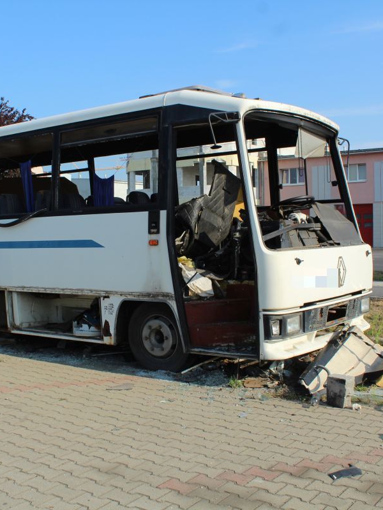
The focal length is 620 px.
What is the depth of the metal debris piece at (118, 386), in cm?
667.6
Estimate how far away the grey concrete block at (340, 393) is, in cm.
578.1
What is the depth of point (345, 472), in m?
4.176
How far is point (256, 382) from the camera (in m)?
6.527
